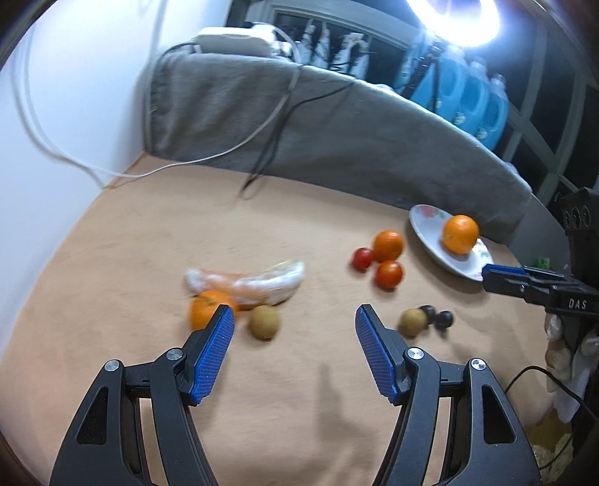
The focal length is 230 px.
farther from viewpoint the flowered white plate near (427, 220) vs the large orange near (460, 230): the flowered white plate
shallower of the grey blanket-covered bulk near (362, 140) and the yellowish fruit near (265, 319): the yellowish fruit
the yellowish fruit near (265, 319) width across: 2.4 centimetres
